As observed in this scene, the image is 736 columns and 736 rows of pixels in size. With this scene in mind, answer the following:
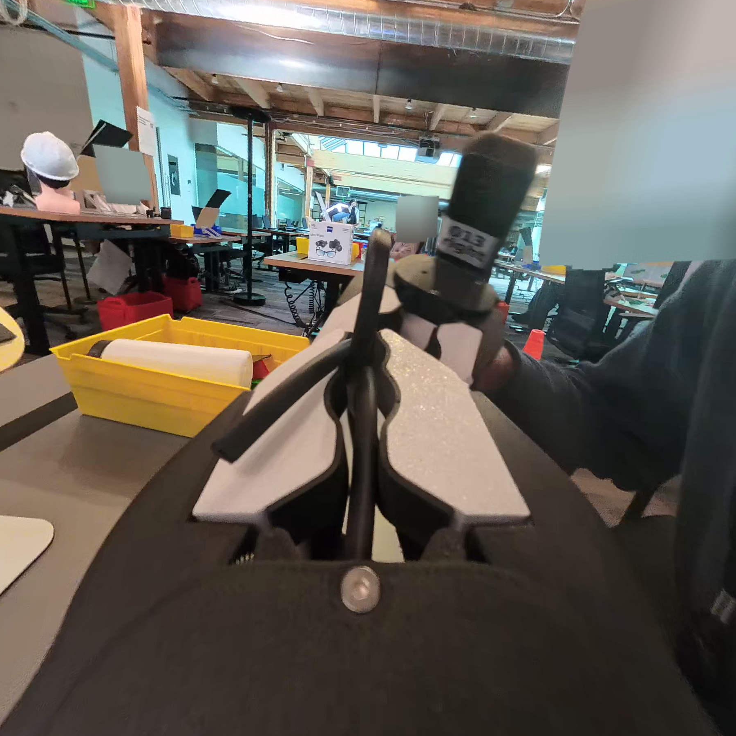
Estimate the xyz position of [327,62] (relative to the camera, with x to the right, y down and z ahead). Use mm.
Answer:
(-439, -3284, 3471)

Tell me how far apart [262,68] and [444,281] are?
4759mm

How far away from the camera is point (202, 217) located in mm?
3322

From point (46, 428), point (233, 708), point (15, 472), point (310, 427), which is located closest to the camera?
point (233, 708)

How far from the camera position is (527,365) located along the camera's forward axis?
33.7 centimetres

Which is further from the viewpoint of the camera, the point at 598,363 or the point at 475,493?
the point at 598,363

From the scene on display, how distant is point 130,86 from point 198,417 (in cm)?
482.3

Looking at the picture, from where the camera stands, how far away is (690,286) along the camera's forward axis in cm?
30.0

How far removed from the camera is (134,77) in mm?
3359

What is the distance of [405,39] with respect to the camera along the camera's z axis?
2.99 metres

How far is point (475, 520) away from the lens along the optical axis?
6.3 centimetres

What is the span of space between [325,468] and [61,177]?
97.55 inches

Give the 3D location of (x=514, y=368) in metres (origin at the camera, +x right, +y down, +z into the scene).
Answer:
(0.144, 0.001, 0.325)

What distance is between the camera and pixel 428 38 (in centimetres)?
296.4

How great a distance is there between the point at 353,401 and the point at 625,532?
33.5 centimetres

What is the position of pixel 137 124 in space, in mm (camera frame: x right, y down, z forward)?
(-2500, -2645, 3490)

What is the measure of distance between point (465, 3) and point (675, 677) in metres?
4.55

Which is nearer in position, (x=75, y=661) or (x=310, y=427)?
(x=75, y=661)

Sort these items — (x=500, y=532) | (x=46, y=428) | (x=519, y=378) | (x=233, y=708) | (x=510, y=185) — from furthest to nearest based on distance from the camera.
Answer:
(x=46, y=428), (x=519, y=378), (x=510, y=185), (x=500, y=532), (x=233, y=708)

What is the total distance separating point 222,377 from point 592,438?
0.46 metres

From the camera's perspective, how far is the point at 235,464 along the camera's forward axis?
74mm

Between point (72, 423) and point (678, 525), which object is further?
point (72, 423)

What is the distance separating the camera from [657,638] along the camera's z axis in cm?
4.9
